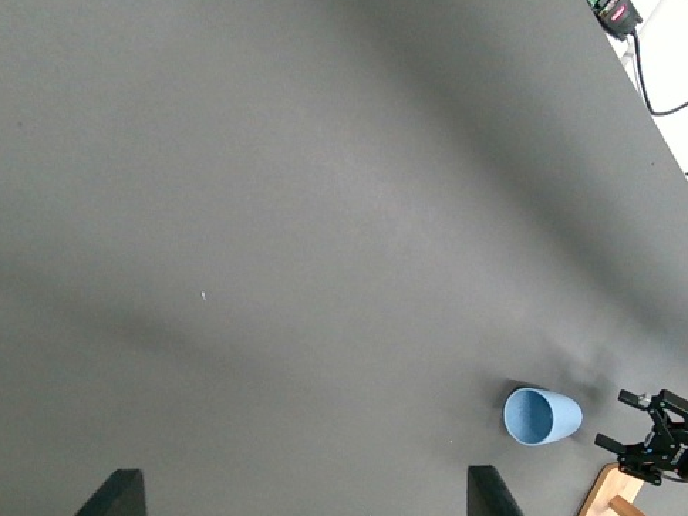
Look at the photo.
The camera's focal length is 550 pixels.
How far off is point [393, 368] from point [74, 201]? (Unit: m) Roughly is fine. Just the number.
0.39
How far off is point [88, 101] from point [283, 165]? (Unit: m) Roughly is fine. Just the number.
0.16
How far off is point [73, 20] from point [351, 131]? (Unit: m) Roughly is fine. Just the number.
0.24
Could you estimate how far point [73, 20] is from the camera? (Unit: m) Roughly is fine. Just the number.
0.39
